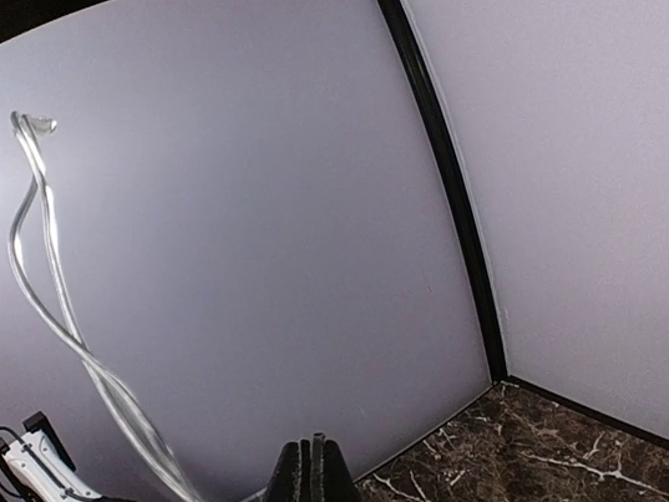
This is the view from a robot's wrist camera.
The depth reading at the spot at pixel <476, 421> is 77 cm.
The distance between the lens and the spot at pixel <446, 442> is 75 cm.
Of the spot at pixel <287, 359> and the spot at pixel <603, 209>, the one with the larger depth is the spot at pixel <287, 359>.
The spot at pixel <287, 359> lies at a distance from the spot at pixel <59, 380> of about 37 cm.
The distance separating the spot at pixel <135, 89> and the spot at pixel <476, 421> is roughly 84 cm.
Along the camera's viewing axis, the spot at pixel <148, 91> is 56 cm out.
